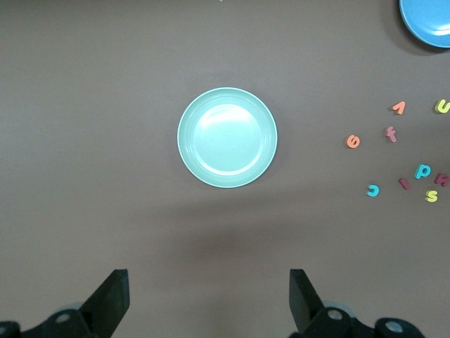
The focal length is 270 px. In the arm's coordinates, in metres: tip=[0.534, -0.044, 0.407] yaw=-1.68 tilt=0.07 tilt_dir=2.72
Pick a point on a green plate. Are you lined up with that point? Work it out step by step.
Green plate: pixel (227, 136)
Spot straight below the gripper: (226, 172)
Offset right in the image ≈ 0.004 m
Offset up in the image ≈ 0.073 m
Image right, in the arm's axes = (cos(yaw), sin(yaw)) = (cos(-1.68), sin(-1.68)) = (-0.109, -0.994)
Image up, in the arm's axes = (-sin(yaw), cos(yaw)) = (0.994, -0.109)
Move = offset right * image right + offset up * image up = 0.004 * (-0.109, -0.994) + 0.073 * (0.994, -0.109) = (0.072, -0.012) m
Target = tip + move = (0.534, -0.044) + (0.072, -0.012) = (0.606, -0.056) m
Distance to move = sqrt(0.072^2 + (-0.012)^2) = 0.073 m
Lined up (within 0.02 m)? 0.073 >= 0.02, so no
